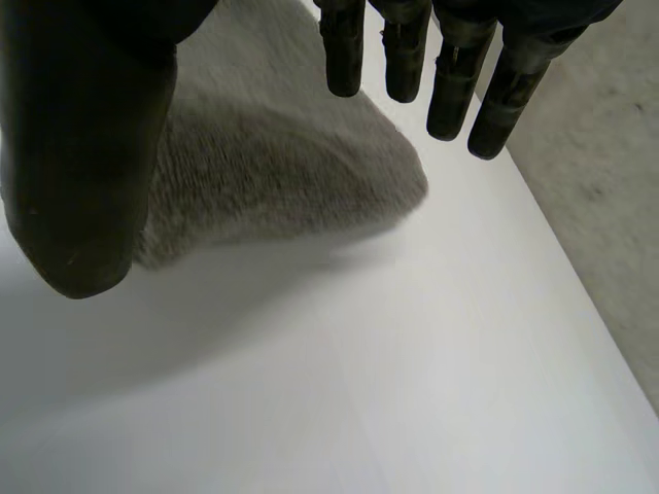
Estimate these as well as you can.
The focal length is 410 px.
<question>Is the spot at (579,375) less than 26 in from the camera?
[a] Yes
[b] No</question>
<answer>a</answer>
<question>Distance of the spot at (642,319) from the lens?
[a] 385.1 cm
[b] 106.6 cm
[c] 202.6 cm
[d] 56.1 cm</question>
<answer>d</answer>
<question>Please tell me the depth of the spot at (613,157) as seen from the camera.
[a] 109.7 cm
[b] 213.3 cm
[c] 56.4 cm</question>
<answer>c</answer>
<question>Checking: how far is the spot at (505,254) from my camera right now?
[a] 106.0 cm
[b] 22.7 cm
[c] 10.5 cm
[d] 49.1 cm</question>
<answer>d</answer>
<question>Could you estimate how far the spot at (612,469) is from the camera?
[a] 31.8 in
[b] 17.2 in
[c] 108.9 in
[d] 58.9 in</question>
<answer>b</answer>
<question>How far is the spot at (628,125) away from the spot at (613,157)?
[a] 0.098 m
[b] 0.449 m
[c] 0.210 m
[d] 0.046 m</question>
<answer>d</answer>
